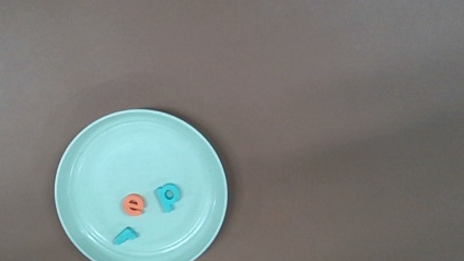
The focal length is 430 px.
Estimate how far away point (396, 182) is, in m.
0.494
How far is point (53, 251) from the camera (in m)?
0.529
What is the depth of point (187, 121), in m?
0.495
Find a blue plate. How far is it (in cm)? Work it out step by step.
Position in the image: (142, 153)
Opposite edges: (80, 132), (201, 253)
Apparent size = √((201 - 80)² + (253 - 132)²) = 171 px
True size ≈ 19.8 cm
Distance = focal length × true size / apparent size = 430 × 19.8 / 171 = 49.8 cm
